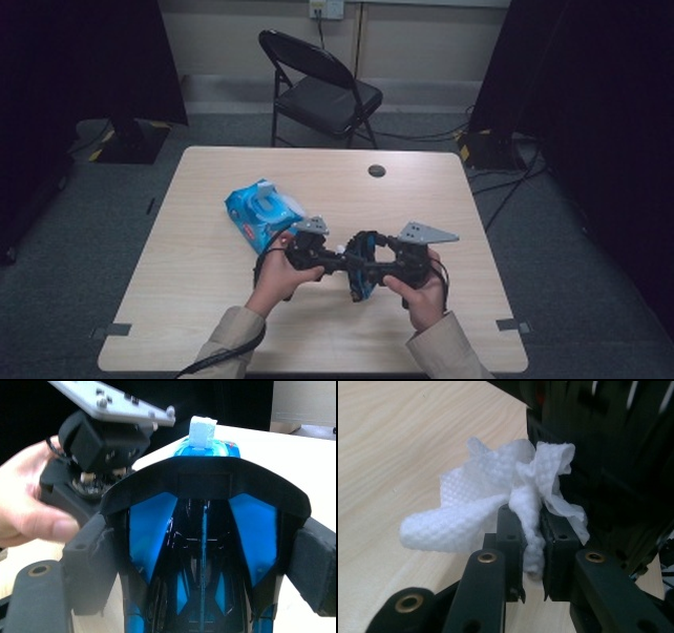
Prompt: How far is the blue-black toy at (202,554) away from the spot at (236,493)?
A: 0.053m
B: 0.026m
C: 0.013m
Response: B

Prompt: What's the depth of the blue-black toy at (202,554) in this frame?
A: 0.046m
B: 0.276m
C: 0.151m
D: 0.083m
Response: D

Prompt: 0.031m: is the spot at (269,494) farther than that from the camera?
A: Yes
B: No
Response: A

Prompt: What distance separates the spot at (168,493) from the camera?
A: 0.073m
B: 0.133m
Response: A

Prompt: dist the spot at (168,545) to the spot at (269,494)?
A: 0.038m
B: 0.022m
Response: A

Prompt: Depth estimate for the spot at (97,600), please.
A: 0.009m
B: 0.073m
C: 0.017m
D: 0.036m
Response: B

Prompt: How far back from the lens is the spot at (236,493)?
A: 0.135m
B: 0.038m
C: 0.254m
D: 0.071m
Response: D

